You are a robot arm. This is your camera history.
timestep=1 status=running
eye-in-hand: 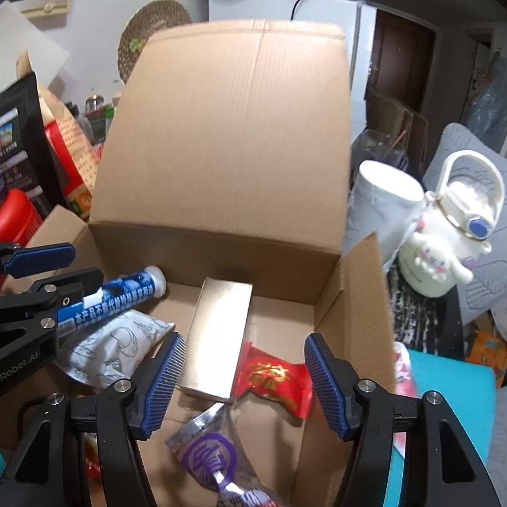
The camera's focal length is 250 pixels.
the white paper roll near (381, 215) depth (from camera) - 8.5 inches.
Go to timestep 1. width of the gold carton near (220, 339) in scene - 1.8 inches.
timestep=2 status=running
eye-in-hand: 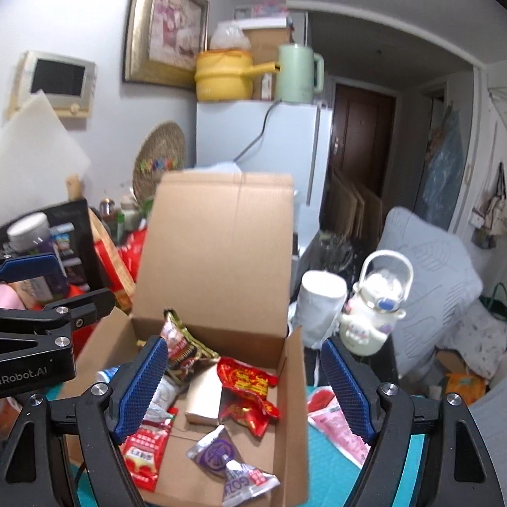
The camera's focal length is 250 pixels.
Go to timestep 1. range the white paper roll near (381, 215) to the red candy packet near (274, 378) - 7.3 inches.
